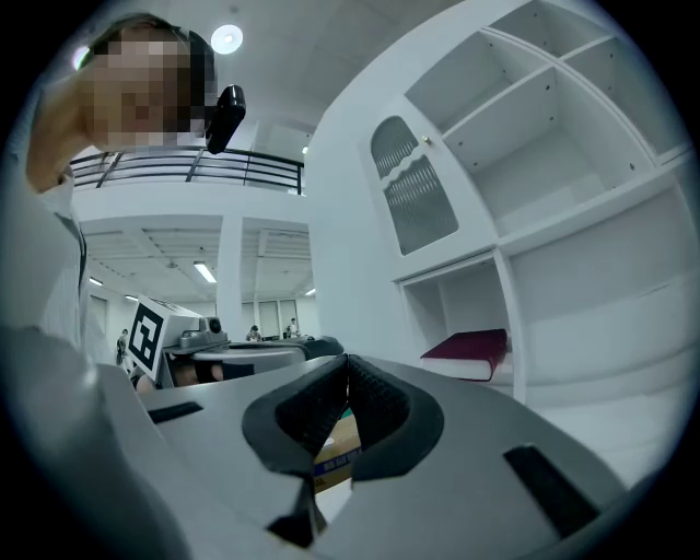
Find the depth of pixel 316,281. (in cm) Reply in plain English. Somewhere near 182 cm.
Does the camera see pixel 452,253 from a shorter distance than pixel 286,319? yes
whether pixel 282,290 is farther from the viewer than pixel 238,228 yes
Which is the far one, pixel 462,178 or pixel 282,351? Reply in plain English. Pixel 462,178 is further away.
